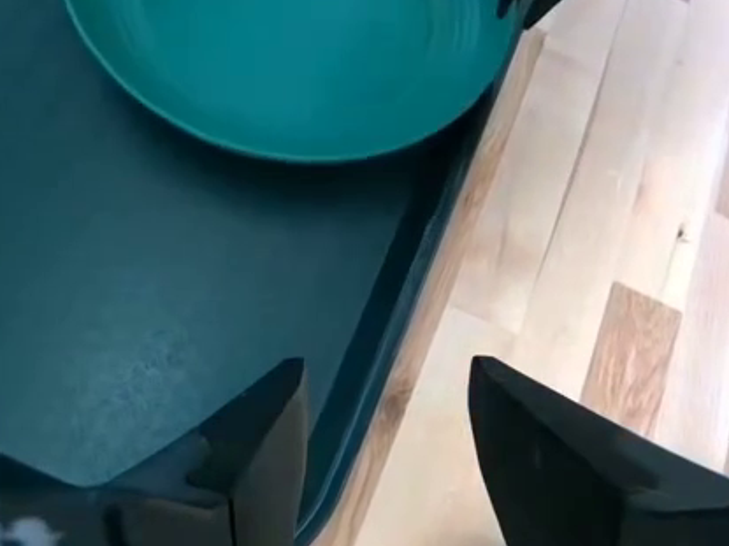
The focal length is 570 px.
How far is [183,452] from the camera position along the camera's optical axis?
0.067 metres

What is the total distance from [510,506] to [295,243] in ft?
0.766

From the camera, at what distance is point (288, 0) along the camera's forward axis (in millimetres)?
349

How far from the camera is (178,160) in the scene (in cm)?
30.7

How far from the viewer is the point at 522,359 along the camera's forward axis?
1.026 ft

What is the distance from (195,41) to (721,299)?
0.347m

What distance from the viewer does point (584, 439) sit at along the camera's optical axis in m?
0.072

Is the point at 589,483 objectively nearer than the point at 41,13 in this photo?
Yes

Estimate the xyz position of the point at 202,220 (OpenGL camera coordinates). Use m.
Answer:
(-0.086, 0.028, -0.300)

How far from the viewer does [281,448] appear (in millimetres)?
75

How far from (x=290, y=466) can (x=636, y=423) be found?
28.7cm

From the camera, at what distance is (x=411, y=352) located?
11.91 inches

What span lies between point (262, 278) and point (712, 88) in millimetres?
331

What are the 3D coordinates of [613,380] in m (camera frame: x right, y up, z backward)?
(0.138, -0.060, -0.320)

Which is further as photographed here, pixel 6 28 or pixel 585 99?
pixel 585 99

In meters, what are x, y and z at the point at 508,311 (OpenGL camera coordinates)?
(0.079, -0.022, -0.319)

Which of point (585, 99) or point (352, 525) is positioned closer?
point (352, 525)

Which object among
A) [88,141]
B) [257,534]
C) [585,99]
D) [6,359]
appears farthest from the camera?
[585,99]

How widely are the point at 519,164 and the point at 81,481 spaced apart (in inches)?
11.47

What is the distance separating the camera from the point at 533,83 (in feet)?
1.206

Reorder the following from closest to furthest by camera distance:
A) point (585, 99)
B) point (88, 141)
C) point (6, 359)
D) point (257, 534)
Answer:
1. point (257, 534)
2. point (6, 359)
3. point (88, 141)
4. point (585, 99)

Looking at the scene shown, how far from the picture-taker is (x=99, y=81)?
312 millimetres

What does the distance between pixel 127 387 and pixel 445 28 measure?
0.913 ft
